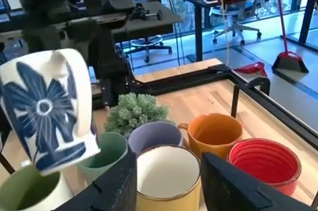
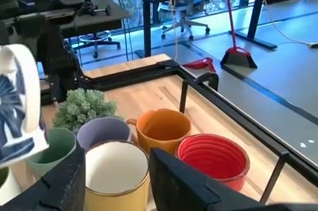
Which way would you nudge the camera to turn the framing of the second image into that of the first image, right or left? left
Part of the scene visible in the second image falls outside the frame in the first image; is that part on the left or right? right
